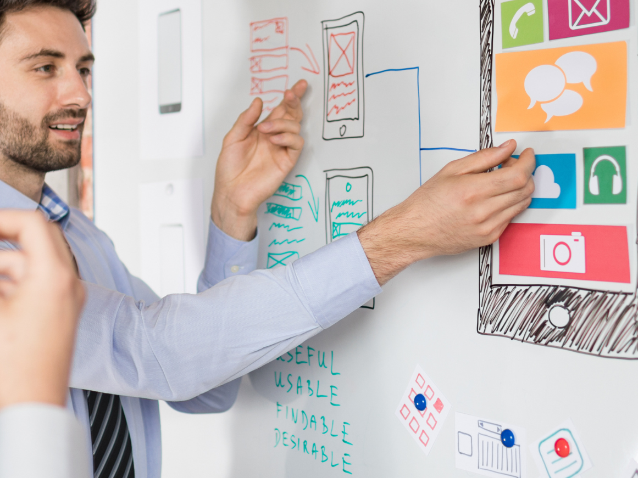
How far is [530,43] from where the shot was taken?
3.68 ft

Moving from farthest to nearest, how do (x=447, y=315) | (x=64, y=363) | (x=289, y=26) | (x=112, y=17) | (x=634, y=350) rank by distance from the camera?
(x=112, y=17), (x=289, y=26), (x=447, y=315), (x=634, y=350), (x=64, y=363)

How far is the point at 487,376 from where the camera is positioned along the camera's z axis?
1.21m

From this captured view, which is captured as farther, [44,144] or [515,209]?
[44,144]

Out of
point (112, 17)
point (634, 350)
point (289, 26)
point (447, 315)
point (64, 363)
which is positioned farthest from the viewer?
point (112, 17)

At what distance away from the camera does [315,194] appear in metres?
1.47

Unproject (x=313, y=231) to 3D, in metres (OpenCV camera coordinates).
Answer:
(-0.01, -0.02, 1.47)

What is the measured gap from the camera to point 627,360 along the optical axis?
1.05m

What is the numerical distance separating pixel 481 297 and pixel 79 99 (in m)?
0.91

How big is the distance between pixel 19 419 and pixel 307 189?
928 mm

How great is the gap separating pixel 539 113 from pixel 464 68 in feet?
0.51

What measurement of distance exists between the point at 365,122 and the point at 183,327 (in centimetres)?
50

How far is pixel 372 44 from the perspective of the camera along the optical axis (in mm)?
1345

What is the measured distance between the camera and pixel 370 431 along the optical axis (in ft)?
4.50

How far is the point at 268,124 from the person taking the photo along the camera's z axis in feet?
4.69

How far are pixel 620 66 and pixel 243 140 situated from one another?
715 millimetres

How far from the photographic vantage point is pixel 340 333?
1420mm

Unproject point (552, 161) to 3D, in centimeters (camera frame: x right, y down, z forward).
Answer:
(33, -11, 111)

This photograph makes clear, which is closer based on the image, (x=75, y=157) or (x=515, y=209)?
(x=515, y=209)

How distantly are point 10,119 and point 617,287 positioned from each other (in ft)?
3.83

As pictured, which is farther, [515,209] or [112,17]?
[112,17]

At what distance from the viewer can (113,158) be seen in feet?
6.61

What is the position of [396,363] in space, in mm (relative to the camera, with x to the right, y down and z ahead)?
(134, 218, 1331)
